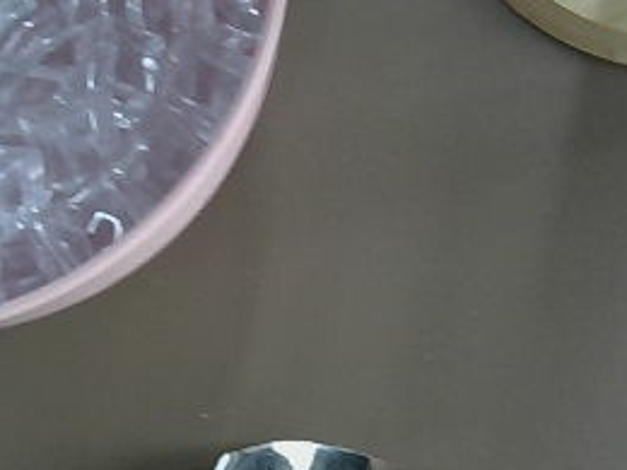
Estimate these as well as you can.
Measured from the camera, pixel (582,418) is 33.9cm away.
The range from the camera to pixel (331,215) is 36.1cm.
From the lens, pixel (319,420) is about 34.5cm away.
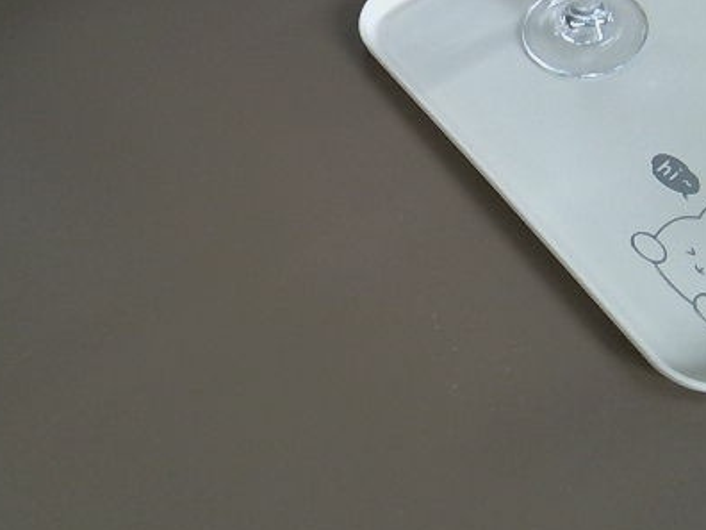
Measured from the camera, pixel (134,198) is 47.9cm away.
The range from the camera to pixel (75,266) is 46.4cm.
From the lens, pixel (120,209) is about 47.7cm away.
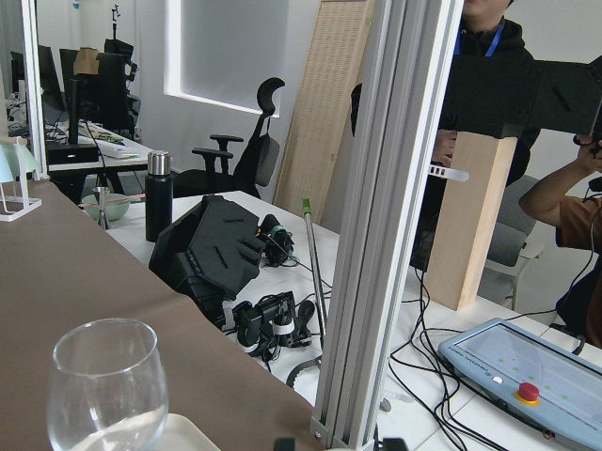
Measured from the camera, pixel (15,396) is 49.7cm away.
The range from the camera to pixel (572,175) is 119.8cm.
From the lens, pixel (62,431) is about 27.8cm away.
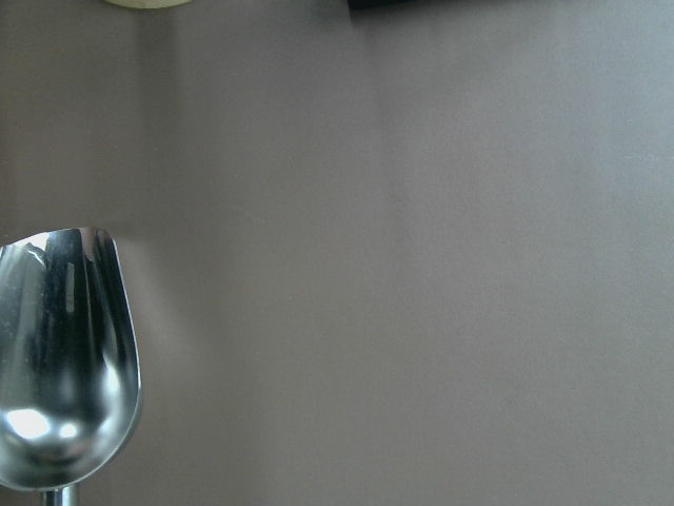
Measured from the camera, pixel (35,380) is 28.3cm away.
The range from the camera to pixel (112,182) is 31.4cm.
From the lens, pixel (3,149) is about 31.4cm away.
